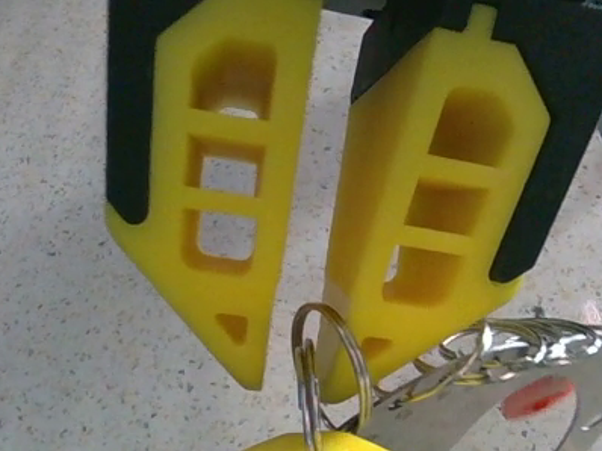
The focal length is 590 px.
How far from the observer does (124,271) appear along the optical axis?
33.1cm

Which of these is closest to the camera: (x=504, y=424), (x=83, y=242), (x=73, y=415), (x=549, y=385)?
(x=549, y=385)

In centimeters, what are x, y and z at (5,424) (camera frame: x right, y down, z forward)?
(-14.8, 10.0, 29.0)

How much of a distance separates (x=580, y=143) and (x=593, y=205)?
9.81 inches

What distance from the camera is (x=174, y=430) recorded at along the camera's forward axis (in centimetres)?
27.3

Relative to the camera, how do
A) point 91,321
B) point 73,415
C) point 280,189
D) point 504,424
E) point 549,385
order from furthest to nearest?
point 91,321 > point 73,415 > point 504,424 > point 549,385 > point 280,189

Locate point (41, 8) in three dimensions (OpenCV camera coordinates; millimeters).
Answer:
(-219, -183, 503)

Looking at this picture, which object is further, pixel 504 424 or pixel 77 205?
pixel 77 205

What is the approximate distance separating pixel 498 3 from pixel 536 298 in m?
0.232

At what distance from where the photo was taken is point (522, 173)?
8.2 centimetres

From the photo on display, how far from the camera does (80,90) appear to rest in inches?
16.98

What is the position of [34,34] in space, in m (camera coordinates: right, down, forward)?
(-0.216, -0.155, 0.483)

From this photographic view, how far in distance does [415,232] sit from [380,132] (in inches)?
0.72

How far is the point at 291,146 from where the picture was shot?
0.079 meters

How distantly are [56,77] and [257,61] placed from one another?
416 mm

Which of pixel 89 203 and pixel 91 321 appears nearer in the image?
pixel 91 321

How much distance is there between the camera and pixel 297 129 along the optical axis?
0.078 meters

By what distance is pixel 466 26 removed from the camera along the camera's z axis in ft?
0.244

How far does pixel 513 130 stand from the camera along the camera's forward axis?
3.14 inches

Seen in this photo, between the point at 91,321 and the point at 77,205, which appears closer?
the point at 91,321

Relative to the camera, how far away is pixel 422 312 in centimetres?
9.0

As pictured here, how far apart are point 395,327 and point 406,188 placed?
0.90 inches

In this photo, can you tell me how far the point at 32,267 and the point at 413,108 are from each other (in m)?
0.320
